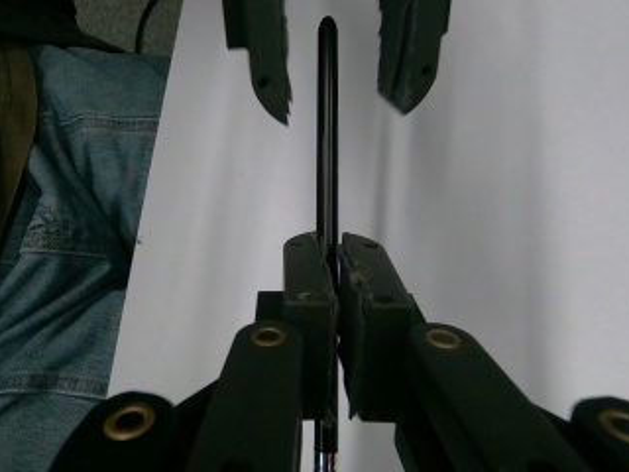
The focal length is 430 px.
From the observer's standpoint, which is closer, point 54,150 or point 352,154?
point 352,154

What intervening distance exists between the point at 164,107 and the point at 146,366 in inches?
5.08

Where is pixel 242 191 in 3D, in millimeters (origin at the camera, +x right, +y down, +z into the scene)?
(-36, -22, 209)

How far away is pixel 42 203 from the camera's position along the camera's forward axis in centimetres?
27.2

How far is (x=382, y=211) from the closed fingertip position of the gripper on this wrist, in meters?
0.106

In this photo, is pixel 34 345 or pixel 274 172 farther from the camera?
pixel 34 345

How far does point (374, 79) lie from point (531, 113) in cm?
8.5

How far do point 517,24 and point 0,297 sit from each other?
0.357 m

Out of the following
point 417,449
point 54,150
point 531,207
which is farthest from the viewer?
point 54,150

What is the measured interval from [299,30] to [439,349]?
0.216 meters

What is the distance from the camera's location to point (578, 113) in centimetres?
23.6

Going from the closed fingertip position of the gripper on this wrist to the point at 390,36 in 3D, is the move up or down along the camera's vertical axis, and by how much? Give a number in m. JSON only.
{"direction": "up", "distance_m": 0.053}

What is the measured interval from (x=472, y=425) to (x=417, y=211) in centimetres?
16.9

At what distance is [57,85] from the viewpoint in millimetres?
315

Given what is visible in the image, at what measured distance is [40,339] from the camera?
277 millimetres

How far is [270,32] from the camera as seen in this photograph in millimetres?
104

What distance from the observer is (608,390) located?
19.9 centimetres

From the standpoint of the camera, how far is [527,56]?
0.244 metres

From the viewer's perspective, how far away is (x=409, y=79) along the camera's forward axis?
0.094 meters

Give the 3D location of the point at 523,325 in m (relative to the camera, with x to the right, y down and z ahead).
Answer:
(0.096, 0.041, 0.203)

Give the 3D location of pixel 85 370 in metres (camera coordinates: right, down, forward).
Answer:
(-0.153, 0.090, 0.275)

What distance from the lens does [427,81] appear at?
9.4 centimetres

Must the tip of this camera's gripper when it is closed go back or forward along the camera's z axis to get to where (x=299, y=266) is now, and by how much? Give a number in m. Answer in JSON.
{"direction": "back", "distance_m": 0.029}

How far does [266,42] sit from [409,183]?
129 millimetres

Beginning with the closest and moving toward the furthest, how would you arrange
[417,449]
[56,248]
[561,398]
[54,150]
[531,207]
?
1. [417,449]
2. [561,398]
3. [531,207]
4. [56,248]
5. [54,150]

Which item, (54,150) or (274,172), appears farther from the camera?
(54,150)

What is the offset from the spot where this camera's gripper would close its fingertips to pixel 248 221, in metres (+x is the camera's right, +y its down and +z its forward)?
(-0.033, -0.014, 0.092)
